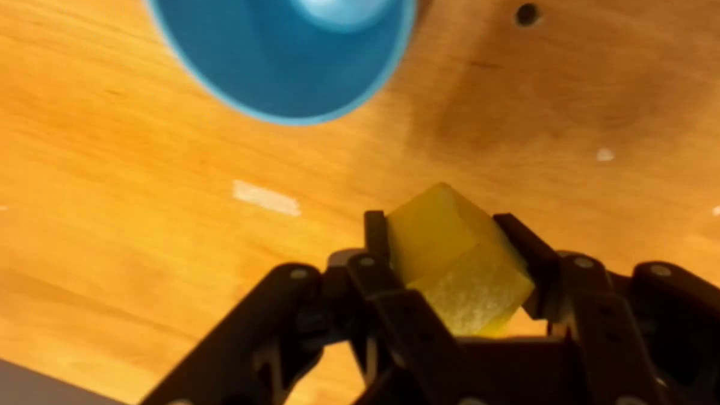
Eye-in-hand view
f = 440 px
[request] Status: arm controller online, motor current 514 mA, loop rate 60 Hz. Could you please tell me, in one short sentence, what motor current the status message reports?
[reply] The reported motor current is 514 mA.
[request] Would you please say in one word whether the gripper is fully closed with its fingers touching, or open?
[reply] Open
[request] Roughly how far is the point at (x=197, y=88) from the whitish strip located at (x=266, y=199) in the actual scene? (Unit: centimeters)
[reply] My estimate is 7.3 cm.
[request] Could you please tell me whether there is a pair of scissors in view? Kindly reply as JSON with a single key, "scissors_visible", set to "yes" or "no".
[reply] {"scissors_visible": "no"}
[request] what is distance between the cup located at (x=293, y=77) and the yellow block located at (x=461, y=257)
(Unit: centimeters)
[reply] About 9.9 cm.
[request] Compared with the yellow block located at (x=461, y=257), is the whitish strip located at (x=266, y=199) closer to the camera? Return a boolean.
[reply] false
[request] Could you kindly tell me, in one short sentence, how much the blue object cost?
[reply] I'm sorry, but I can't tell its price from the photo.
